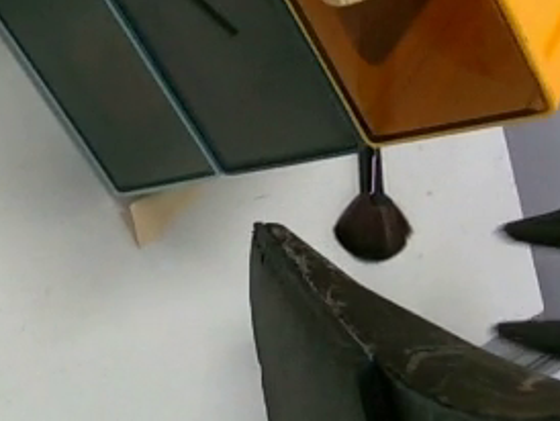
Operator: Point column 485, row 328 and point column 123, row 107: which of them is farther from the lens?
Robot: point column 485, row 328
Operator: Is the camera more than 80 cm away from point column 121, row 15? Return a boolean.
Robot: False
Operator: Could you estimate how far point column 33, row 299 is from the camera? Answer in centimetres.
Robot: 38.4
